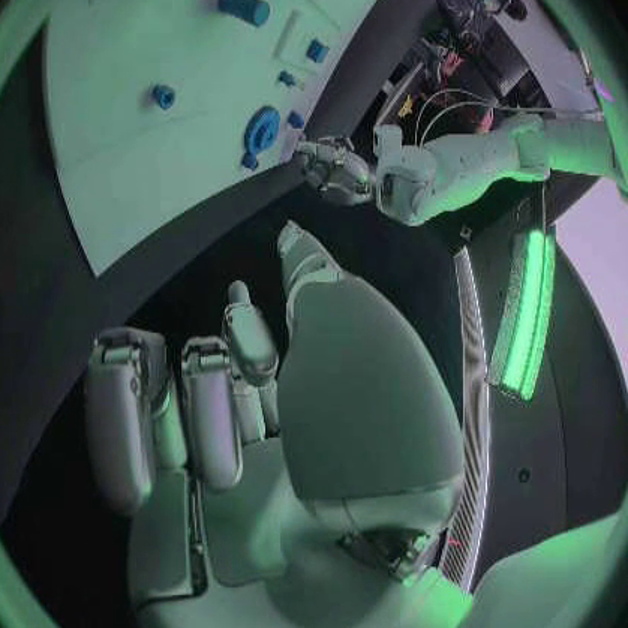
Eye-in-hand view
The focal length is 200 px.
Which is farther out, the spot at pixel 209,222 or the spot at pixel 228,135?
the spot at pixel 209,222
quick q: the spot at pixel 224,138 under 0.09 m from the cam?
nope
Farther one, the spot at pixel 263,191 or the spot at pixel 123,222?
the spot at pixel 263,191
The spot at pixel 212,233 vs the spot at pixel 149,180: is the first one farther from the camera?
yep
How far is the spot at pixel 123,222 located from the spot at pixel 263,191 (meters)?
about 0.314 m
